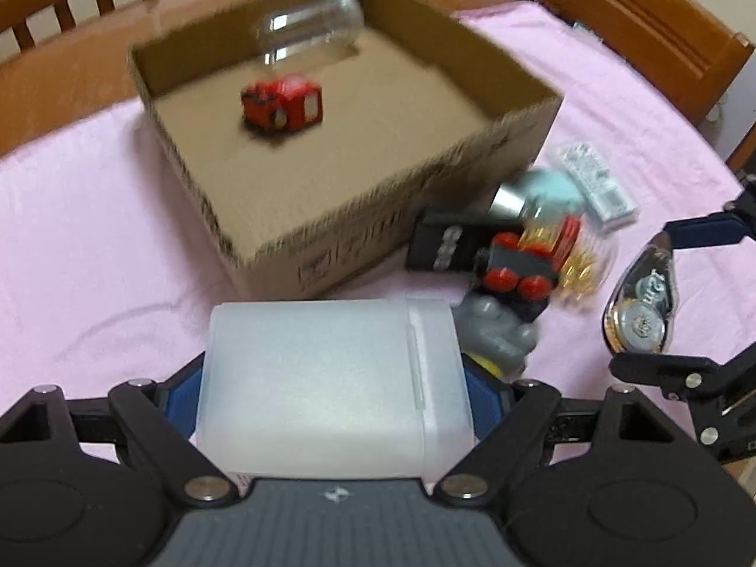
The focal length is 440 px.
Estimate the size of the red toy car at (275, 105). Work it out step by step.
Actual size ≈ 6.0 cm
Opposite edges: (243, 110), (322, 99)
Size in the image = √((322 - 243)² + (110 - 99)²) = 80 px
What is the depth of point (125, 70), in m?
0.397
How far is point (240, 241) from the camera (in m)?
0.269
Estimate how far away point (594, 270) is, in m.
0.265
